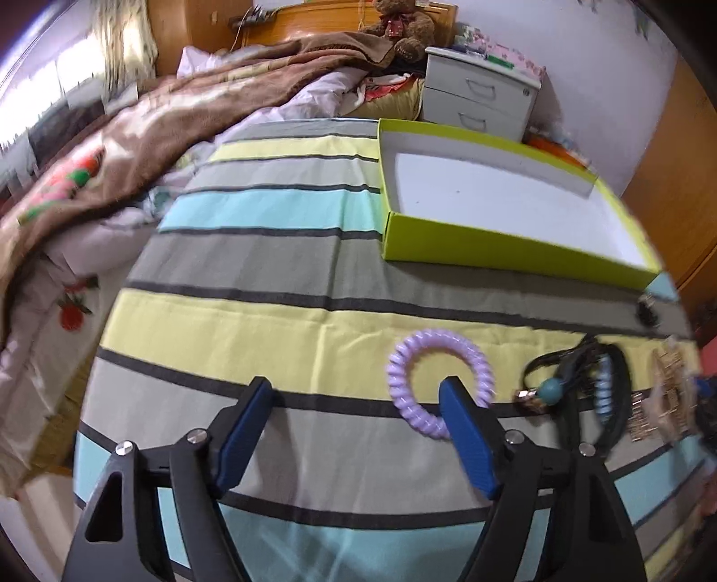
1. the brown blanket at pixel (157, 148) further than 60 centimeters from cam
nope
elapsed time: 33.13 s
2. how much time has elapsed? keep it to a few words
33.13 s
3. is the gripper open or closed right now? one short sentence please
the gripper is open.
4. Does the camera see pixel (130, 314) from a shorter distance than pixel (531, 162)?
yep
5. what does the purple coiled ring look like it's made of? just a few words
shiny plastic, by the look of it
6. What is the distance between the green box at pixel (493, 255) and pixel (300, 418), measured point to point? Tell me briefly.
~13.6 centimeters
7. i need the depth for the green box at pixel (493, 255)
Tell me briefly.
Looks like 14.6 centimeters.
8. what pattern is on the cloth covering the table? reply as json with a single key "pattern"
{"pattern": "stripes"}
